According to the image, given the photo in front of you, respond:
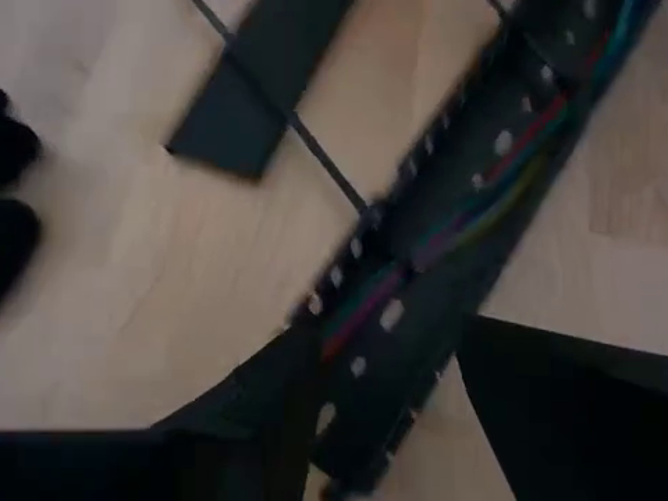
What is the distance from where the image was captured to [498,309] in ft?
0.60

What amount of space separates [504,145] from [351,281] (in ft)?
0.32

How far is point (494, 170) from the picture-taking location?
0.20 meters

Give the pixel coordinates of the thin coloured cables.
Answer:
(490,209)

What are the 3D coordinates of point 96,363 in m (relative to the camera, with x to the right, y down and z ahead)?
(-0.098, 0.047, 0.188)

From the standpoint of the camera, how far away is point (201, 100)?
0.757 feet

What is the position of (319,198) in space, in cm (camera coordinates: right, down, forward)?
(-0.6, -2.4, 20.8)

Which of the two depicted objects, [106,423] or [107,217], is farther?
[107,217]

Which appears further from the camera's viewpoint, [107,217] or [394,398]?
[107,217]

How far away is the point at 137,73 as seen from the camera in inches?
9.55

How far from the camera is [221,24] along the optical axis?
0.25m

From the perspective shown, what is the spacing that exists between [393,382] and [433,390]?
16 millimetres

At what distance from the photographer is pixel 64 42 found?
0.25 meters

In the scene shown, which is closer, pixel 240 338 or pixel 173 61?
pixel 240 338

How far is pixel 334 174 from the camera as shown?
211 millimetres

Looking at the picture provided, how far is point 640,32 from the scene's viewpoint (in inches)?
8.85

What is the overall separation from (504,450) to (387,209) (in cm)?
12.8

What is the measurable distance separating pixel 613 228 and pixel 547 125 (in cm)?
5.6
